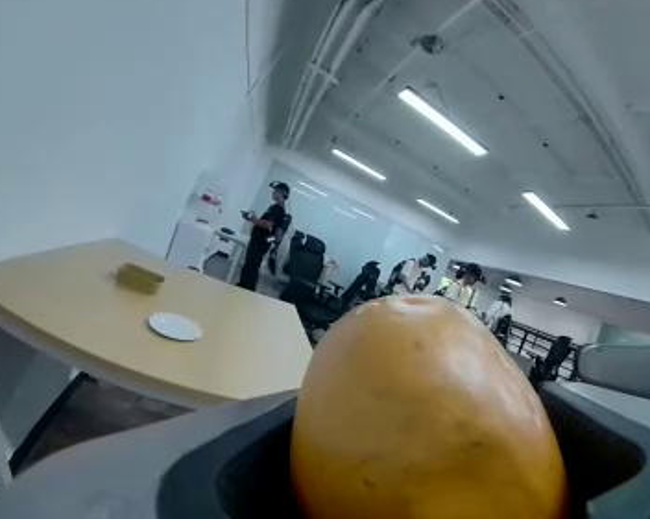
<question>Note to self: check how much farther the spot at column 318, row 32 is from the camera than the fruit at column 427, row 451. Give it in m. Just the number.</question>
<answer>2.72</answer>
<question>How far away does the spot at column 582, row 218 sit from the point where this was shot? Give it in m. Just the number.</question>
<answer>3.51</answer>
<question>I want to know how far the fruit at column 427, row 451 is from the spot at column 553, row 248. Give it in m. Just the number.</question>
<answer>5.59</answer>
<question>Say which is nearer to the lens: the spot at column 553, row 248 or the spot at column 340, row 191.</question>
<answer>spot at column 553, row 248</answer>
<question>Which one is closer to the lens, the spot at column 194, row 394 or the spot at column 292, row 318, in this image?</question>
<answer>spot at column 194, row 394</answer>
